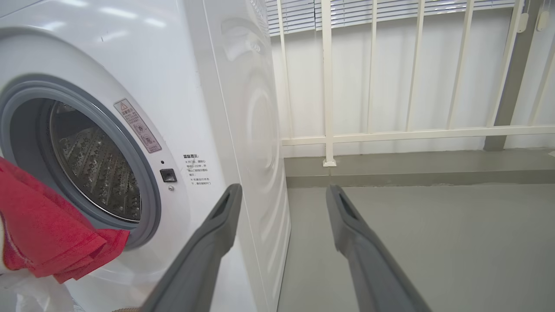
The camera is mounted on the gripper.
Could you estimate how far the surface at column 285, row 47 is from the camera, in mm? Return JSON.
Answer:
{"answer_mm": 1185}
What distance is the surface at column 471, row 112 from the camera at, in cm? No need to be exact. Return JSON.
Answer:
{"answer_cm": 109}
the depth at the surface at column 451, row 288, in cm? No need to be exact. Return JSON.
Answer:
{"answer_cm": 59}
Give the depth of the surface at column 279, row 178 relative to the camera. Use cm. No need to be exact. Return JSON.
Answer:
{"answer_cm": 69}
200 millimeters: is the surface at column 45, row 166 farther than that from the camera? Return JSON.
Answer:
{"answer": true}
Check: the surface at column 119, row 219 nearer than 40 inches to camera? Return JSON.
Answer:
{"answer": true}
